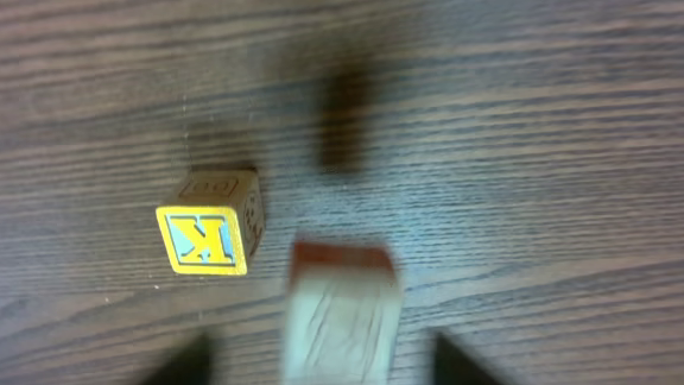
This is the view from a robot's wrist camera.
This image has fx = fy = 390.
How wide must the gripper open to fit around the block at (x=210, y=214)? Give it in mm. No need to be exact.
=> 40 millimeters
